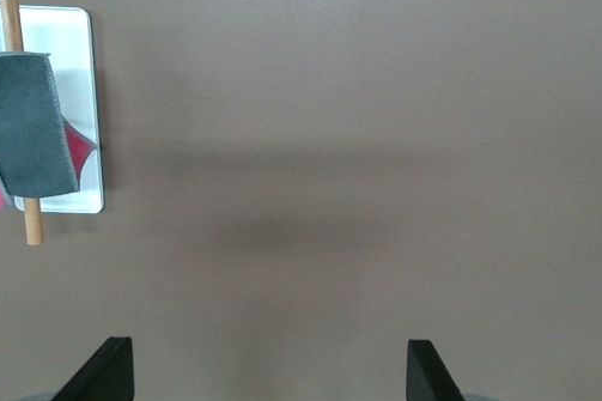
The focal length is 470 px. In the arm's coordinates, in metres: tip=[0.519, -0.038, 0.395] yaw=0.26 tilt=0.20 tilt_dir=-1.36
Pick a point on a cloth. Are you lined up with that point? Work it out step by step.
Cloth: pixel (5, 137)
Going straight down, the gripper lands at: (295, 129)
Offset right in the image ~ -0.255 m
Offset up in the image ~ 0.024 m
Image right, in the arm's axes = (cos(yaw), sin(yaw)) = (cos(0.26), sin(0.26)) = (0.966, 0.257)
Image up, in the arm's axes = (-sin(yaw), cos(yaw)) = (-0.257, 0.966)
Move = offset right * image right + offset up * image up = -0.255 * (0.966, 0.257) + 0.024 * (-0.257, 0.966) = (-0.252, -0.042) m
Goal = tip + move = (0.519, -0.038) + (-0.252, -0.042) = (0.267, -0.080) m
Distance to move = sqrt((-0.252)**2 + (-0.042)**2) = 0.255 m
Lined up (within 0.02 m)? 0.255 >= 0.02, so no
